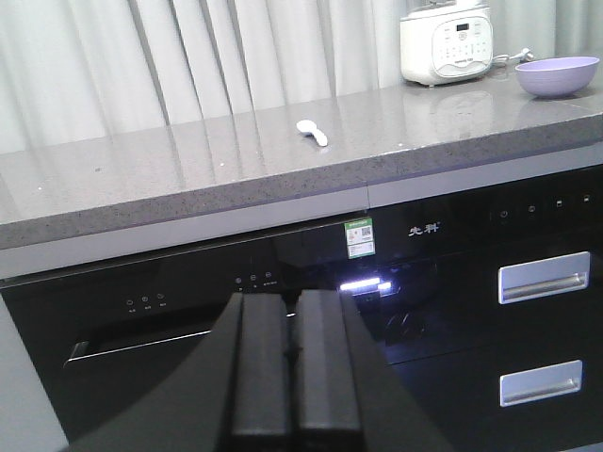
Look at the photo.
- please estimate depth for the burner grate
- not in the image
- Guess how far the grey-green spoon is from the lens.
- can't see any grey-green spoon
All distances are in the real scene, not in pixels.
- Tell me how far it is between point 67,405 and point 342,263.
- 0.529 meters
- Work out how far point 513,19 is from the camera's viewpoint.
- 1.284 meters
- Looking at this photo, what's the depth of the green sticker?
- 0.759 meters
